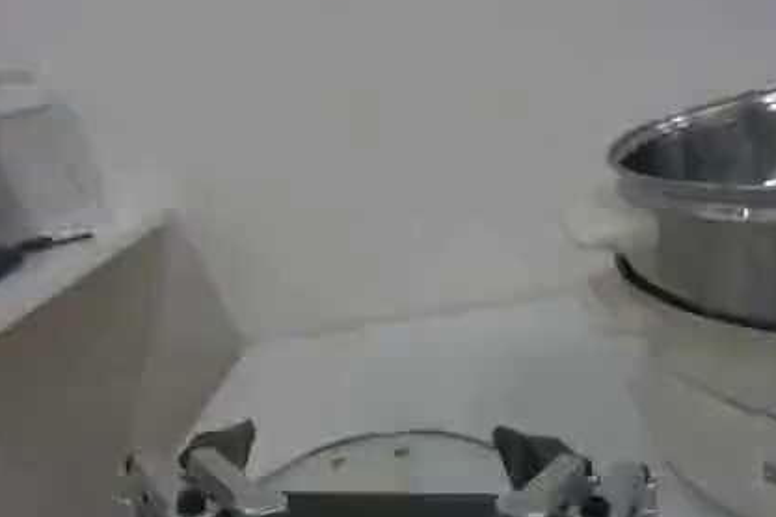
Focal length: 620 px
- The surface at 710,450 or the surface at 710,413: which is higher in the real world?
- The surface at 710,413 is higher.
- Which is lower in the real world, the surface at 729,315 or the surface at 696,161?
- It's the surface at 729,315.
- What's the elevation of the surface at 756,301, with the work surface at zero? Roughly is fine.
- Its height is 0.17 m.
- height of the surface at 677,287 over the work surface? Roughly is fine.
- Its height is 0.16 m.
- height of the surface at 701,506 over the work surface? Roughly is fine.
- It's 0.00 m up.
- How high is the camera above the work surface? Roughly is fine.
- It's 0.33 m up.
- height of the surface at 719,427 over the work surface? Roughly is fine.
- It's 0.07 m up.
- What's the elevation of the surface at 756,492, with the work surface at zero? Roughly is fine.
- It's 0.04 m up.
